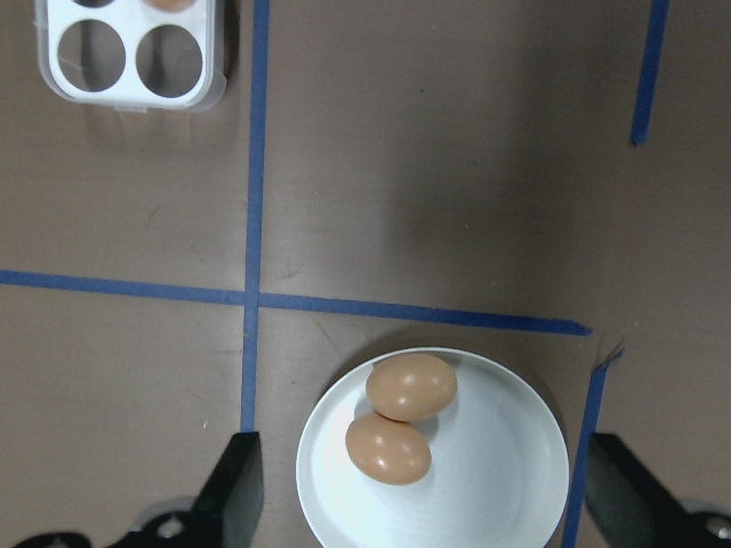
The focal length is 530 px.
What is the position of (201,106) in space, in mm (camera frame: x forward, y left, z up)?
(333, 106, 106)

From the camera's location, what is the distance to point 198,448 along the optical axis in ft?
1.26

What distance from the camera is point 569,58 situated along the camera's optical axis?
32.1 centimetres

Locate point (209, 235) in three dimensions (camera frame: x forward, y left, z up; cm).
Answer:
(35.4, 10.8, 2.6)

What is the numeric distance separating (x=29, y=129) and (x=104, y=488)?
0.856 ft

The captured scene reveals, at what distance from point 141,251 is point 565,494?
33.0 centimetres

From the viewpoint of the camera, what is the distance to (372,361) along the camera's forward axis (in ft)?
1.12

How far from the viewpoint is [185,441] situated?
15.07 inches

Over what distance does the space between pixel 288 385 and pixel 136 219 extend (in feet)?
0.50

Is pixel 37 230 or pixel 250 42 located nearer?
pixel 250 42

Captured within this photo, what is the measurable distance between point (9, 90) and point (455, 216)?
303 mm

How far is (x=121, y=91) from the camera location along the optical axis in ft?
1.01

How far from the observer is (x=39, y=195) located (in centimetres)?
35.6

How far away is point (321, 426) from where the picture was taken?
0.36 meters

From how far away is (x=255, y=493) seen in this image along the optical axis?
0.13 metres

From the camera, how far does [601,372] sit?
0.35m

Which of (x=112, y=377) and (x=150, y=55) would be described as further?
(x=112, y=377)

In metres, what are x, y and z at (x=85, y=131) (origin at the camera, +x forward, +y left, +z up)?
(0.347, 0.187, 0.094)

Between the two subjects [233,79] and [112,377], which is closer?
[233,79]

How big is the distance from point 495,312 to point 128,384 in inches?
10.33

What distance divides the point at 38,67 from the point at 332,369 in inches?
10.88
